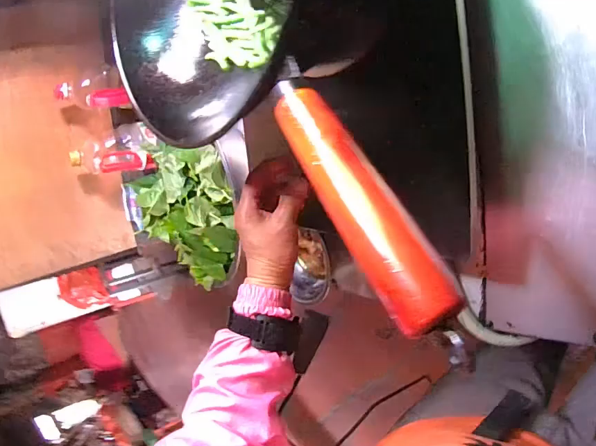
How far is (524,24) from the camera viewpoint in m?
0.34

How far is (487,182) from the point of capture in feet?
1.41

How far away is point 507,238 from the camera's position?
16.87 inches

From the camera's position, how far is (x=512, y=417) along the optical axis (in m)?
0.46

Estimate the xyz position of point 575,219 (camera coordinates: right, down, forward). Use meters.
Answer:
(0.273, 0.004, 0.359)

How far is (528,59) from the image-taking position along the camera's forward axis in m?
0.35

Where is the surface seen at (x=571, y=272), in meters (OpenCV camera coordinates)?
(0.281, 0.059, 0.376)

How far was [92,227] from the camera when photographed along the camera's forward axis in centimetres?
95.9

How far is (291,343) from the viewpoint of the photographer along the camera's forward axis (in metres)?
0.44

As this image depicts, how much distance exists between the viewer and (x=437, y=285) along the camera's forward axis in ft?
0.57

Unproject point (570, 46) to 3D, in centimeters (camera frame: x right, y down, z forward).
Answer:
(25.2, -16.1, 31.3)

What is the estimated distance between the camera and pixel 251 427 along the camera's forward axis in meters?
0.38
